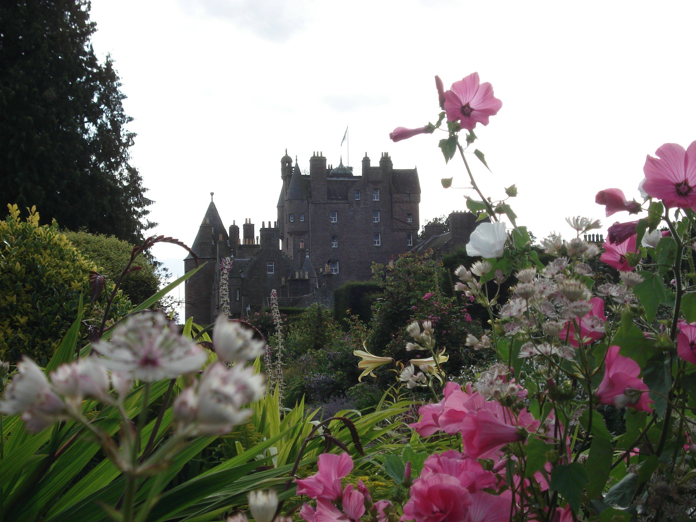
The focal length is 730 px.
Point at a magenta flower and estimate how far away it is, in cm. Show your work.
Location: (622, 383)
Edge pixels: (607, 349), (641, 410)
Apparent span = √((641 − 607)² + (410 − 349)²) = 70 px
Real span ≈ 6.3 cm
Distance = focal length × real span ÷ apparent span = 730 × 6.3 ÷ 70 = 65.7 cm
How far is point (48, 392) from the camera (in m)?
0.592
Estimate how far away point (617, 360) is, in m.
0.653
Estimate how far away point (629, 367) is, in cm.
65.1
